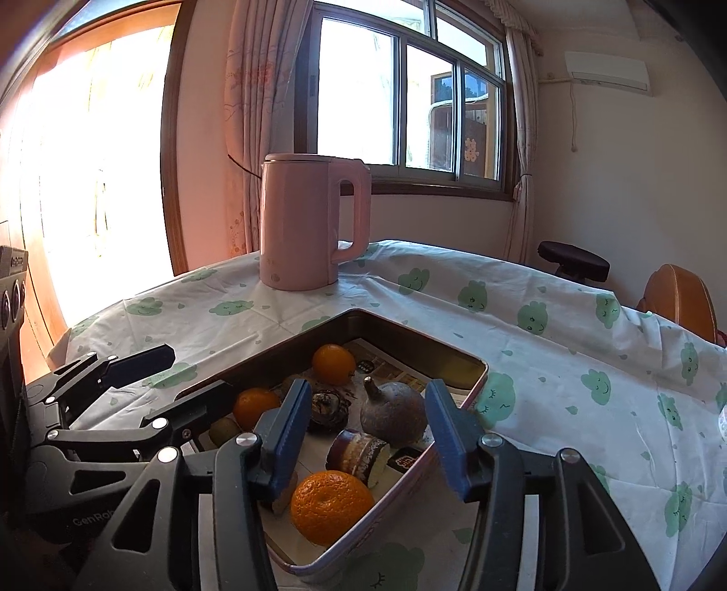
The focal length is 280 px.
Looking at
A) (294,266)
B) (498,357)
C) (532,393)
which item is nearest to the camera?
(532,393)

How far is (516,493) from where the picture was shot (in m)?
0.052

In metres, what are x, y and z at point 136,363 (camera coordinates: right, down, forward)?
(-0.152, 0.033, 0.135)

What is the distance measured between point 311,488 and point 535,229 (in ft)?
8.547

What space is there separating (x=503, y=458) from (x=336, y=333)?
225 millimetres

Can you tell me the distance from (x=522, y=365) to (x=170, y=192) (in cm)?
115.7

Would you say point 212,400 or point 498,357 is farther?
point 498,357

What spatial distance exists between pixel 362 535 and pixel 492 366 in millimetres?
219

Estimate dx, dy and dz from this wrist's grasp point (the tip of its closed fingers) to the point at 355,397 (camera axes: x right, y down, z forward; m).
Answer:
(-0.011, 0.036, 0.105)

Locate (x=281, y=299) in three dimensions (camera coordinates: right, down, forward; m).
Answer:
(-0.126, -0.020, 0.401)

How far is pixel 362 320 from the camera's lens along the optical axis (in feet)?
0.938

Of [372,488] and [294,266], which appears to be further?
[294,266]

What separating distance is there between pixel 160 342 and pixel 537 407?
43.1 cm

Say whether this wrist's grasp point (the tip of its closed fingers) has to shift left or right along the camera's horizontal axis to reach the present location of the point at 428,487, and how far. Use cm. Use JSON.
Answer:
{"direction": "right", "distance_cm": 4.0}

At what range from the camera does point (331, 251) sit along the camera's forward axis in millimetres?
437

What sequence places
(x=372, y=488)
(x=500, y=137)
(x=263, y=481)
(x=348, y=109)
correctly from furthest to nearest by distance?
(x=500, y=137)
(x=348, y=109)
(x=372, y=488)
(x=263, y=481)

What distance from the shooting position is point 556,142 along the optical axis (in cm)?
163.4

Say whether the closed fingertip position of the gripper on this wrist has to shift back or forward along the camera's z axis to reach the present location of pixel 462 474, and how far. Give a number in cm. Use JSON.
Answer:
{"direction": "back", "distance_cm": 6.1}

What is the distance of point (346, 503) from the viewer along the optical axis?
0.116 metres

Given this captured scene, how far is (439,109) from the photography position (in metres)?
1.397

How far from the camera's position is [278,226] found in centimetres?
39.9

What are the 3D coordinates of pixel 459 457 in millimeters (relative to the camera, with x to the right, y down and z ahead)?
(28, 43, 73)

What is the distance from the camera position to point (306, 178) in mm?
364

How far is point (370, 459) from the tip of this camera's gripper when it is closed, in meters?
0.051

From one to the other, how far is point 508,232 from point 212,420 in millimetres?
2441

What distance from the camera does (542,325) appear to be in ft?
1.058

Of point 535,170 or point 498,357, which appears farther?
point 535,170
